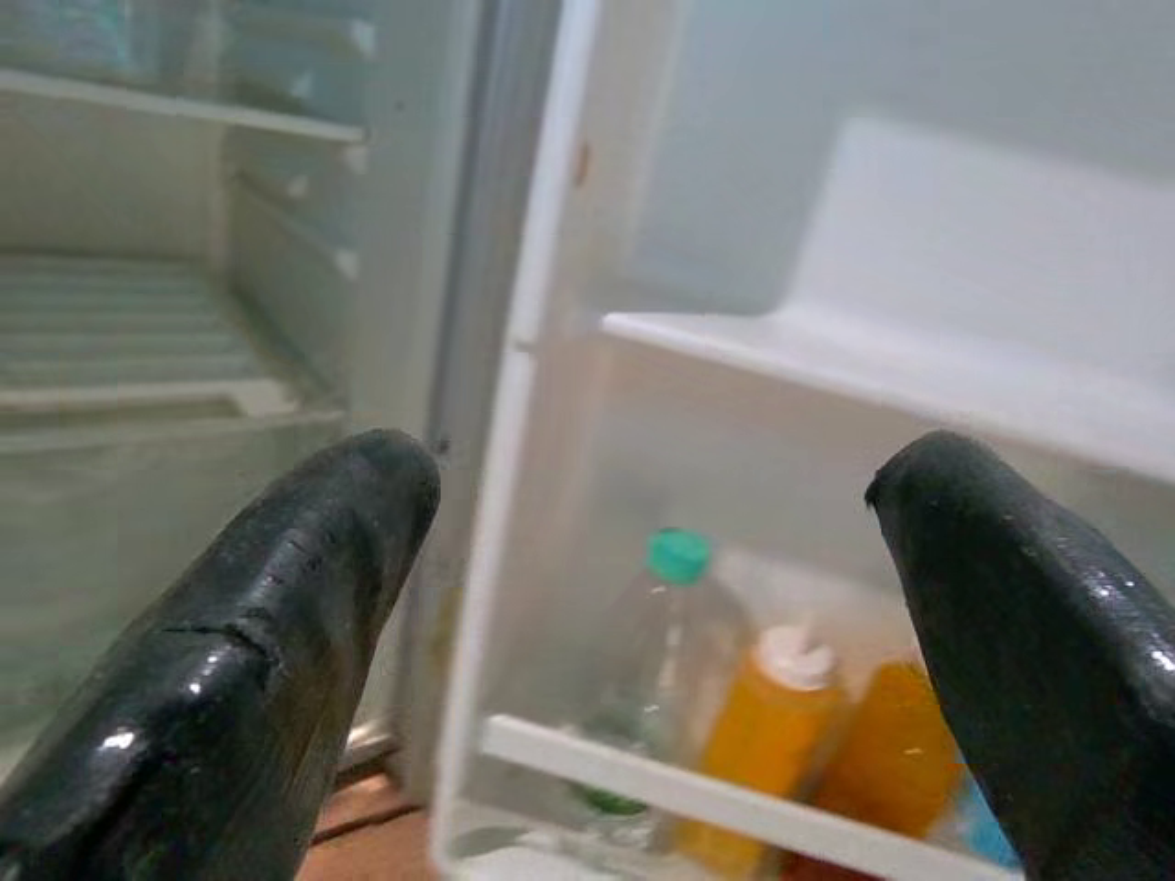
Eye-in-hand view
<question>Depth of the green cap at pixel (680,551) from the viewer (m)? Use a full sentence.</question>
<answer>The distance between the lens and the green cap at pixel (680,551) is 0.342 metres.</answer>
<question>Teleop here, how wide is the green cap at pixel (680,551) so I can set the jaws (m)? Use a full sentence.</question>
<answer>The green cap at pixel (680,551) is roughly 0.028 metres across.</answer>
